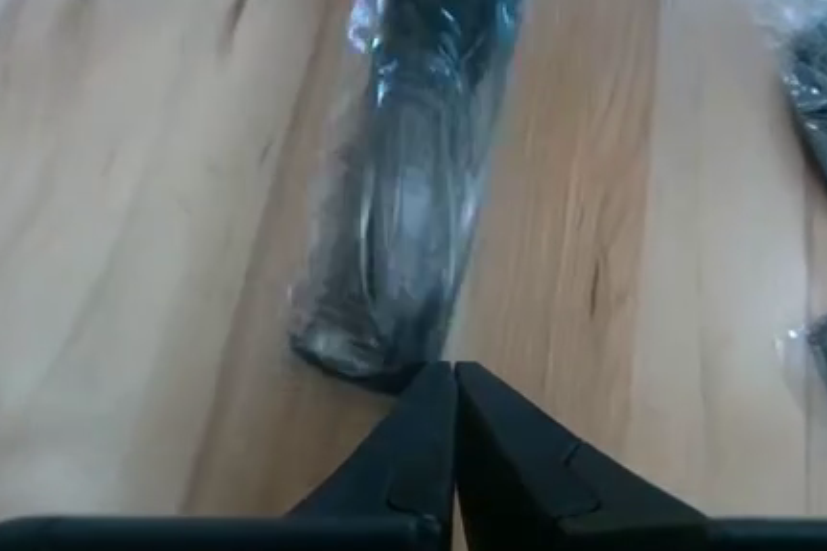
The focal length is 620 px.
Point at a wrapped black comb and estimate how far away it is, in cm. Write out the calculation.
Position in the image: (419, 162)
Edges: (330, 133), (488, 167)
Span in pixels = √((488 - 330)² + (167 - 133)²) = 162 px
Physical span ≈ 3.0 cm
Distance from the camera = focal length × physical span / span in pixels = 620 × 3.0 / 162 = 11.5 cm
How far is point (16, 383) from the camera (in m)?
0.09
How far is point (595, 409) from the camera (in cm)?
11.4
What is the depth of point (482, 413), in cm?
8.3
